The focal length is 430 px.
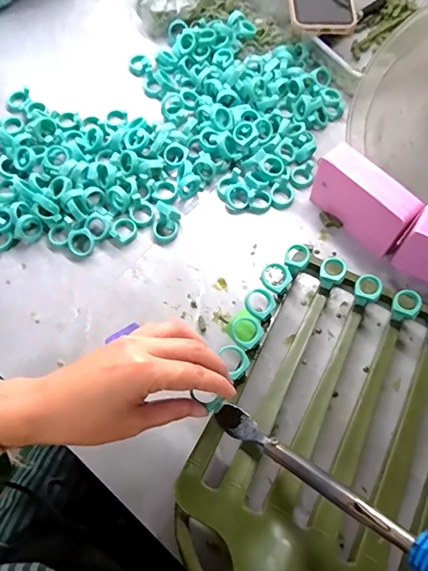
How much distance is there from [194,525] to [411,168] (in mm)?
431

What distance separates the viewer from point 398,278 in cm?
46.3

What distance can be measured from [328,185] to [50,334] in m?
0.333

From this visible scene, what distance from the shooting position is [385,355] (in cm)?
40.7

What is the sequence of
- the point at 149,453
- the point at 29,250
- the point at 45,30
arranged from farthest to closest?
the point at 45,30, the point at 29,250, the point at 149,453

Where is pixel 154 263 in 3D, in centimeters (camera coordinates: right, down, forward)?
(-6.6, -2.3, 47.4)

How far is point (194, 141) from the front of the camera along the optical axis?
53.5cm

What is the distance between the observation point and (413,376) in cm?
40.8

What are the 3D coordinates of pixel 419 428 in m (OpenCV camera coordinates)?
(0.189, 0.132, 0.387)

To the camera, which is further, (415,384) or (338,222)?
(338,222)

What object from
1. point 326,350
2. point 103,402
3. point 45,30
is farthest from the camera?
point 45,30

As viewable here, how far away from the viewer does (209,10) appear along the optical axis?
618mm

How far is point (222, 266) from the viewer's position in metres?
0.473

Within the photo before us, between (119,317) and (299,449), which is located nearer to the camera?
(299,449)

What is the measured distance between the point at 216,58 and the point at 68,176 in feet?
0.808

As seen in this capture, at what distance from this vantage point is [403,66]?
16.33 inches

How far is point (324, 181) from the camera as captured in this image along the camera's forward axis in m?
0.477

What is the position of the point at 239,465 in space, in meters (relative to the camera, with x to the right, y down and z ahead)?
(0.021, 0.148, 0.342)

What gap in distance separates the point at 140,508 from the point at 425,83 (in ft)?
1.650

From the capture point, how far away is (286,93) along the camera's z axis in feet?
1.861

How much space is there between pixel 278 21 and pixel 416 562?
0.670 m

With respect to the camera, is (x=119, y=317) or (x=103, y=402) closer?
(x=103, y=402)

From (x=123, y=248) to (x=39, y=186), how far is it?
122 millimetres
